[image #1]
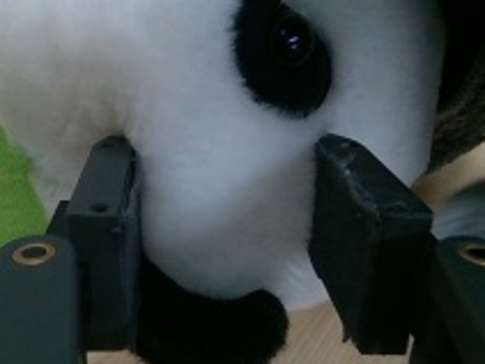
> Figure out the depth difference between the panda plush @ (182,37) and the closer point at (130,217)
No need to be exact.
About 2cm.
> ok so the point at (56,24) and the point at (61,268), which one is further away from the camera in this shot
The point at (56,24).
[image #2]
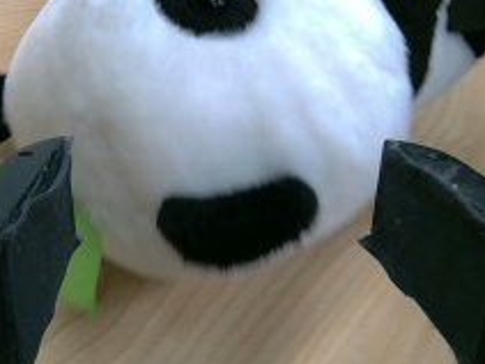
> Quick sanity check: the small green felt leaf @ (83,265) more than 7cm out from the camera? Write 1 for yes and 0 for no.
1
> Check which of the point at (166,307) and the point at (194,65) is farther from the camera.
The point at (166,307).
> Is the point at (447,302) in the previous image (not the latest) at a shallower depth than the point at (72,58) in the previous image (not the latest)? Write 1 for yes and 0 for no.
1
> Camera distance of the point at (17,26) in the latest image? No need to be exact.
About 25cm.
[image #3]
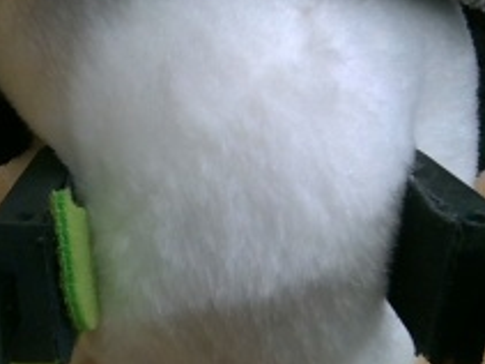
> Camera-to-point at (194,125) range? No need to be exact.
About 9cm.
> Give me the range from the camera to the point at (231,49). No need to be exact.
About 9cm.
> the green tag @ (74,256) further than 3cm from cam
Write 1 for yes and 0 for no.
1
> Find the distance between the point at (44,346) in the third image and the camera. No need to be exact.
About 8cm.
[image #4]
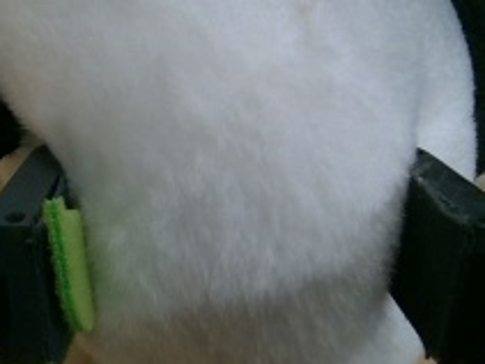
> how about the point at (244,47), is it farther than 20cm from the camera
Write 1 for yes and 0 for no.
0
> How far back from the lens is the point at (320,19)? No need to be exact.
About 9cm.
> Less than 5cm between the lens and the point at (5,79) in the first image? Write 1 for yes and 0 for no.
0
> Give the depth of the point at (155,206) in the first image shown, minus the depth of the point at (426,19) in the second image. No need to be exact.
-8cm.
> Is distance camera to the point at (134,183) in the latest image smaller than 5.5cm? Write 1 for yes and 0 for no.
0
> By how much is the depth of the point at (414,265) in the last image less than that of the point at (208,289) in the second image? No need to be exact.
12cm.
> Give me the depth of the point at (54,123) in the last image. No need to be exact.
About 8cm.
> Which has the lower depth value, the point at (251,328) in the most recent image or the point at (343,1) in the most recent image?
The point at (251,328) in the most recent image.
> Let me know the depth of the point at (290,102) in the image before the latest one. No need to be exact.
About 10cm.
